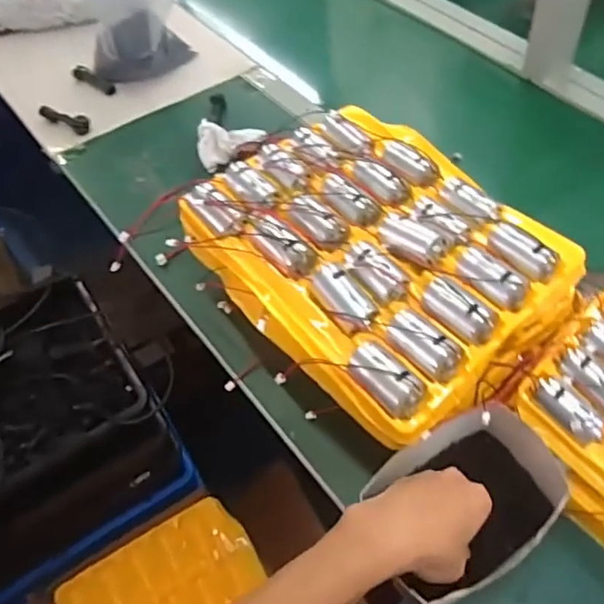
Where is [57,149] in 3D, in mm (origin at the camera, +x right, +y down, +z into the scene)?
(-336, -217, 845)

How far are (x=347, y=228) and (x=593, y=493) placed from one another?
1.041 ft

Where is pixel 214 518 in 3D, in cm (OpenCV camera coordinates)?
(-12.9, 33.7, 95.4)

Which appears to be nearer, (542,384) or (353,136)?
(542,384)

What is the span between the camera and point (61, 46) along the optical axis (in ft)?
3.335

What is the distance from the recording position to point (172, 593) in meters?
0.922

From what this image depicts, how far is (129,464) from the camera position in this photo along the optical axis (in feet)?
2.929

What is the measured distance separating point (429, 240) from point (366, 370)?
0.426 ft

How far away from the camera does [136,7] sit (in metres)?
0.898

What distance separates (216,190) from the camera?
57.8cm

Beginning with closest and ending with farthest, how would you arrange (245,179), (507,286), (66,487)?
(507,286), (245,179), (66,487)

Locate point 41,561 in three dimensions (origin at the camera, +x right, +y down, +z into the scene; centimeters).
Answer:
(-35.8, 36.3, 90.0)

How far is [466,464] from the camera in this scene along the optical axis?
1.657ft

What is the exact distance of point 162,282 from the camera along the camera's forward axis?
2.256ft

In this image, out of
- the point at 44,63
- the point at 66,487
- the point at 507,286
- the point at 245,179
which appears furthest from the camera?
the point at 44,63

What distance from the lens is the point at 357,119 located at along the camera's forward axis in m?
0.623

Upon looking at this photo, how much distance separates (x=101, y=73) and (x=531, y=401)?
2.598 feet

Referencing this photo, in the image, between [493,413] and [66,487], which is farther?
[66,487]

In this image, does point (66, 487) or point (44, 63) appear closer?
point (66, 487)

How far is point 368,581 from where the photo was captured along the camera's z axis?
14.25 inches

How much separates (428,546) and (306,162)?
0.379 metres

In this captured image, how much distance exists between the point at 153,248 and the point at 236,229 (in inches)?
6.75

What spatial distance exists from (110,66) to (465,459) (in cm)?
77.5
